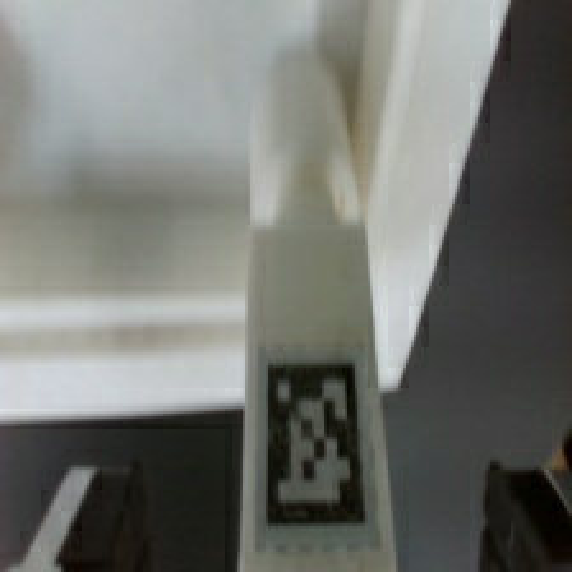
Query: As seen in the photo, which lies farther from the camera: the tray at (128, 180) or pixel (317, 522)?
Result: tray at (128, 180)
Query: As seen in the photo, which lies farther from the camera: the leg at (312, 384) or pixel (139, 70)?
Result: pixel (139, 70)
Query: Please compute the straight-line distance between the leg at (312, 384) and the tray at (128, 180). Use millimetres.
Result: 86
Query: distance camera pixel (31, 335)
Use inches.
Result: 5.4
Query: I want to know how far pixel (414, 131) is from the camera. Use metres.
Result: 0.111
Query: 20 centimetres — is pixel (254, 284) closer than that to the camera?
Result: Yes.
